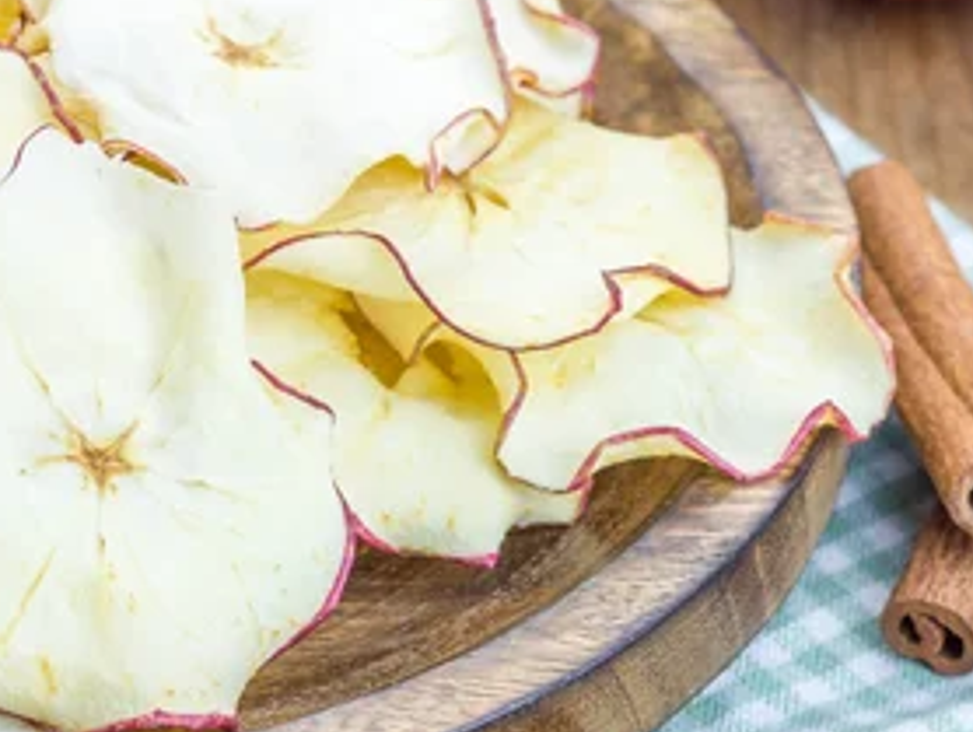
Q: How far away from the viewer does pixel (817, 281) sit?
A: The camera is 50.5 cm from pixel (817, 281).
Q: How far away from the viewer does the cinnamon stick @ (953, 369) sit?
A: The camera is 53.4 cm from the cinnamon stick @ (953, 369).
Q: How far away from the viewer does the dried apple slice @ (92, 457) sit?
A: The camera is 45.7 cm from the dried apple slice @ (92, 457).
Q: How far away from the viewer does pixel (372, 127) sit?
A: The camera is 48.7 cm from pixel (372, 127).
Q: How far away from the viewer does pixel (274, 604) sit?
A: The camera is 45.6 cm from pixel (274, 604).
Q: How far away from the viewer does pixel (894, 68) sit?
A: The camera is 64.4 cm from pixel (894, 68).
